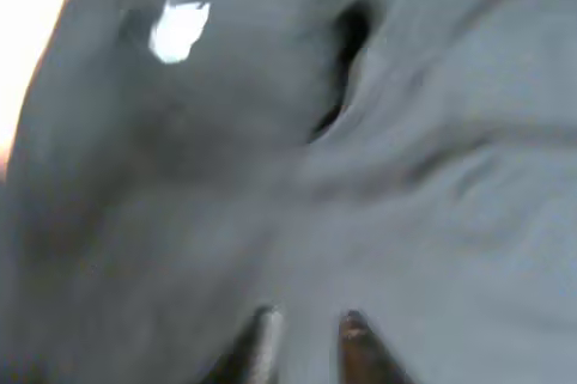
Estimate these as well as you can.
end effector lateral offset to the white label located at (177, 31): 62 mm left
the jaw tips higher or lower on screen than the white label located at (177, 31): lower
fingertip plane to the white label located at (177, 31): 123 mm
